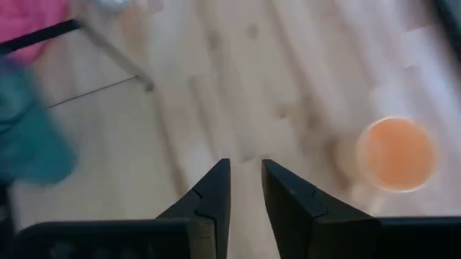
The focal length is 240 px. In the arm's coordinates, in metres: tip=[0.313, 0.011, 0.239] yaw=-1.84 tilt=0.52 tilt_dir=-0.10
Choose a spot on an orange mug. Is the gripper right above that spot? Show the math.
Orange mug: pixel (396, 154)
Spot straight below the gripper: (252, 166)
Gap right in the image ≈ 0.193 m
Gap up in the image ≈ 0.017 m
Image right, in the arm's axes = (cos(yaw), sin(yaw)) = (cos(-1.84), sin(-1.84)) = (-0.266, -0.964)
Image up, in the arm's axes = (-sin(yaw), cos(yaw)) = (0.964, -0.266)
Move = gap right × image right + gap up × image up = 0.193 × (-0.266, -0.964) + 0.017 × (0.964, -0.266) = (-0.035, -0.191) m
New position = tip + move = (0.313, 0.011) + (-0.035, -0.191) = (0.278, -0.180) m
Length of the move = √((-0.035)² + (-0.191)²) = 0.194 m
Lined up (within 0.02 m)? 0.194 ≥ 0.02, so no
